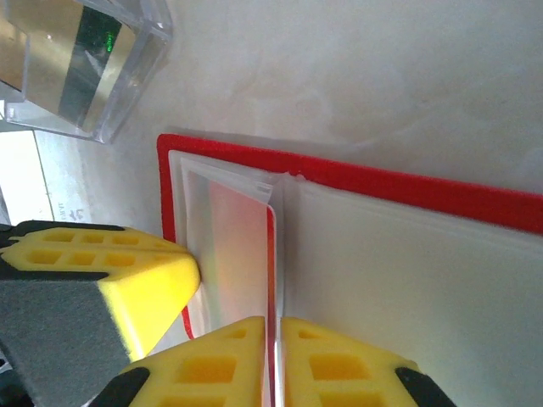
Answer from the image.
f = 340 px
| the credit card @ <233, 242> lateral position vs fingertips | 1.4 cm left |
| the credit card @ <233, 242> offset above or below gripper aim (wrist camera) | 1.0 cm up |
| the credit card @ <233, 242> along-axis offset from the fingertips | 3.2 cm |
